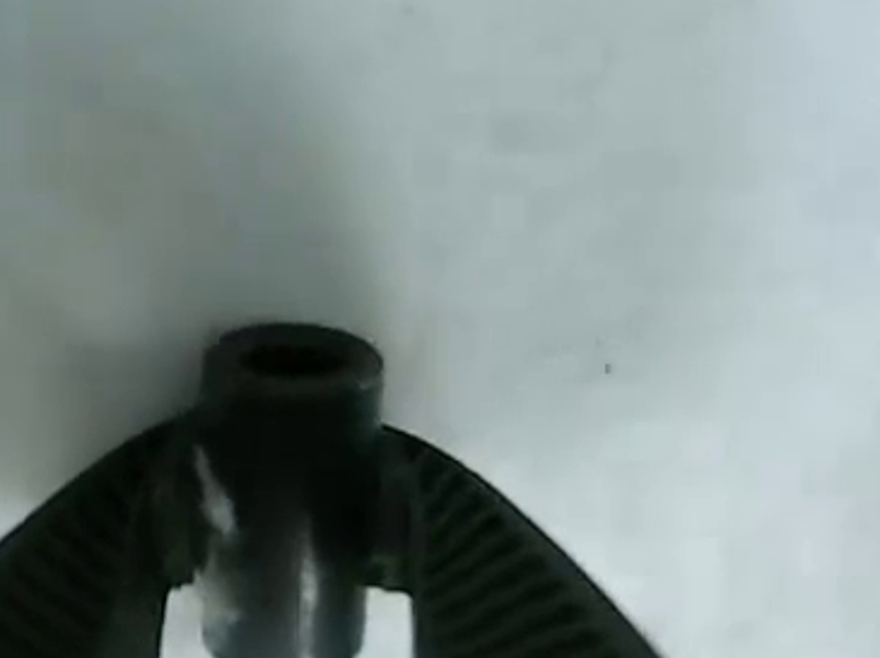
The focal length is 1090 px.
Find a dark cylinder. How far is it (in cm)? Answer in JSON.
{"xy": [288, 415], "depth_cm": 9.8}
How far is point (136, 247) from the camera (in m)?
0.104
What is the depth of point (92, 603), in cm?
9.4
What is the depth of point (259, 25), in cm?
10.2
